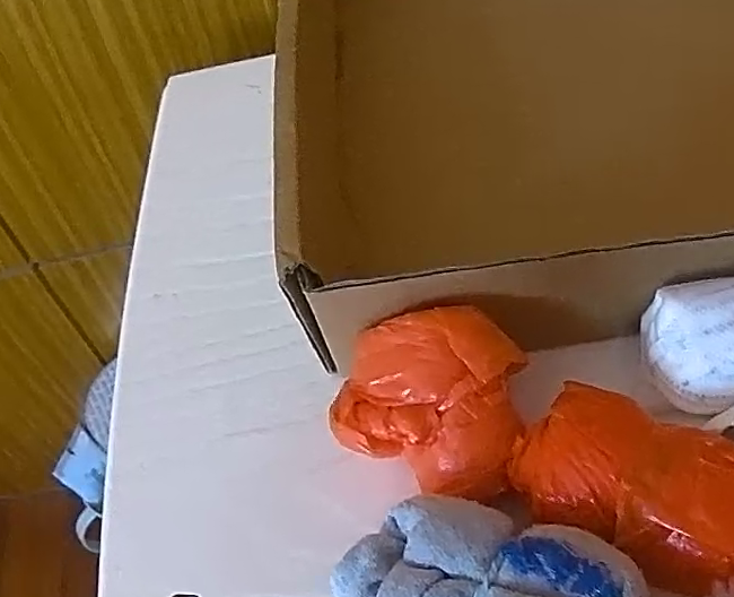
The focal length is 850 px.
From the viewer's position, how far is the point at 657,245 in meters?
0.208

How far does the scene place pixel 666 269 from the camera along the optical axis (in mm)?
215

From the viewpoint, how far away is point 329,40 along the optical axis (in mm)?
341

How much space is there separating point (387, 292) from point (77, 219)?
0.357 m

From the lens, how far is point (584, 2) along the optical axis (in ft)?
1.143

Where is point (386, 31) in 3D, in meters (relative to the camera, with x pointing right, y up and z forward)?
(0.006, 0.117, 0.358)

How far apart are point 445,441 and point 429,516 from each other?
2.3 centimetres

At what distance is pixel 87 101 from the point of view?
444mm

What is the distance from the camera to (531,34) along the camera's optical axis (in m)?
0.340

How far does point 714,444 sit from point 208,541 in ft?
0.460

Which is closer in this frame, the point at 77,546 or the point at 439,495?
the point at 439,495

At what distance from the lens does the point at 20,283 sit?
21.94 inches

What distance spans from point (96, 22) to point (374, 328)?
27.5 cm

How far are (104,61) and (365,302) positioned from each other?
0.912 ft

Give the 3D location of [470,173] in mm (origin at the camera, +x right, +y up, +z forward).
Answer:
(36, 45, 297)

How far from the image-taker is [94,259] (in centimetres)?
54.6

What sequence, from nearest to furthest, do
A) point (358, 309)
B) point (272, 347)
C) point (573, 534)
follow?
point (573, 534)
point (358, 309)
point (272, 347)

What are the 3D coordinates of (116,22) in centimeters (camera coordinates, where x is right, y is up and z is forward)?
(-13.1, 14.3, 40.6)

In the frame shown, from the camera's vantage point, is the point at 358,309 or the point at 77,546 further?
the point at 77,546

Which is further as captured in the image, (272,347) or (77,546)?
(77,546)

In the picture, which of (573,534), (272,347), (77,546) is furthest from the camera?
(77,546)

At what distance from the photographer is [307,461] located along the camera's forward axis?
0.240m

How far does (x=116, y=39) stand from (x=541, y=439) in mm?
323
